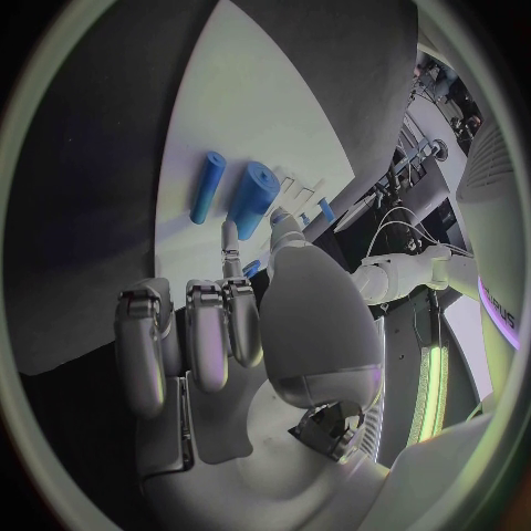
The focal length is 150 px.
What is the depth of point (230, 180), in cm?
12.2
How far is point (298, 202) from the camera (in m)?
0.192
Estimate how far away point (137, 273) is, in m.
0.138
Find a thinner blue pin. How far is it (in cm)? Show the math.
Position in the image: (208, 186)
Opposite edges: (195, 222), (218, 154)
Span in the image = sqrt((218 - 195)^2 + (222 - 154)^2) = 72 px
Physical span: about 4.8 cm
Depth = focal length * physical span / span in the image = 150 * 4.8 / 72 = 10.0 cm
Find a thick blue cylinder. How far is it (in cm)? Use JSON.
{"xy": [251, 198], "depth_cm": 11.7}
